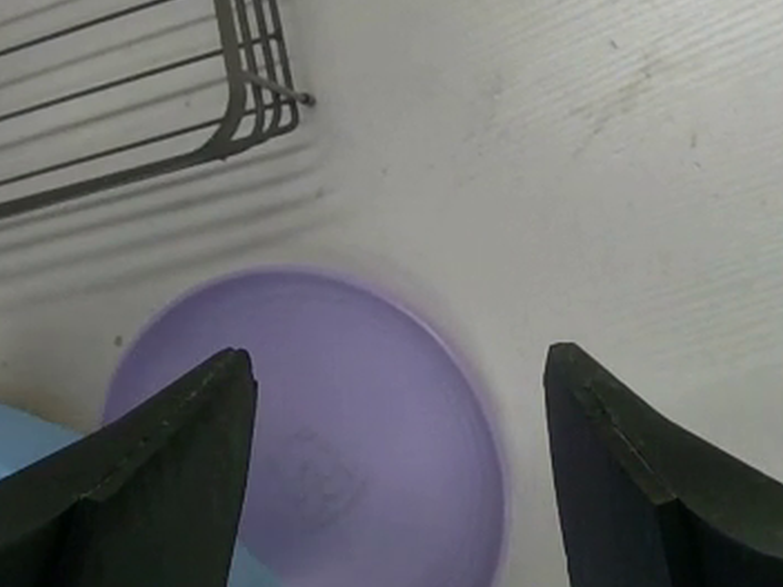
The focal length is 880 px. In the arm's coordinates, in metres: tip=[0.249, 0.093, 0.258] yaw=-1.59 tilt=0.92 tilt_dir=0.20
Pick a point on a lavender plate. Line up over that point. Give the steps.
Lavender plate: pixel (372, 510)
Where the gripper would land: (570, 302)
Error right in the image ≈ -0.090 m
Error up in the image ≈ -0.095 m
Image right, in the arm's axes = (cos(yaw), sin(yaw)) = (cos(-1.59), sin(-1.59)) = (-0.019, -1.000)
Image up, in the arm's axes = (-sin(yaw), cos(yaw)) = (1.000, -0.019)
Move = error right * image right + error up * image up = -0.090 * (-0.019, -1.000) + (-0.095) * (1.000, -0.019) = (-0.093, 0.092) m
Goal = tip + move = (0.249, 0.093) + (-0.093, 0.092) = (0.156, 0.185) m
Distance to move = sqrt((-0.093)^2 + 0.092^2) = 0.131 m
Lined up before the move (within 0.02 m)? 0.131 >= 0.02, so no
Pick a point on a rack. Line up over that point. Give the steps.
Rack: pixel (47, 23)
Where the gripper would land: (570, 302)
Error right in the image ≈ -0.254 m
Error up in the image ≈ 0.138 m
Image right, in the arm's axes = (cos(yaw), sin(yaw)) = (cos(-1.59), sin(-1.59)) = (-0.019, -1.000)
Image up, in the arm's axes = (-sin(yaw), cos(yaw)) = (1.000, -0.019)
Move = error right * image right + error up * image up = -0.254 * (-0.019, -1.000) + 0.138 * (1.000, -0.019) = (0.143, 0.251) m
Goal = tip + move = (0.249, 0.093) + (0.143, 0.251) = (0.392, 0.344) m
Distance to move = sqrt(0.143^2 + 0.251^2) = 0.289 m
Lined up before the move (within 0.02 m)? 0.289 >= 0.02, so no
